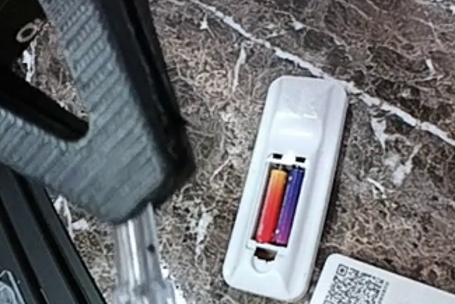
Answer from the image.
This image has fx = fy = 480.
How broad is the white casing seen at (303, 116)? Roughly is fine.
49 millimeters
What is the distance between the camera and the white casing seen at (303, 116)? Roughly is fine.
265 millimeters
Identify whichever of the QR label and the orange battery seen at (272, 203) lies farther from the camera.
The orange battery
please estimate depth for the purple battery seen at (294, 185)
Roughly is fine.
258 millimeters
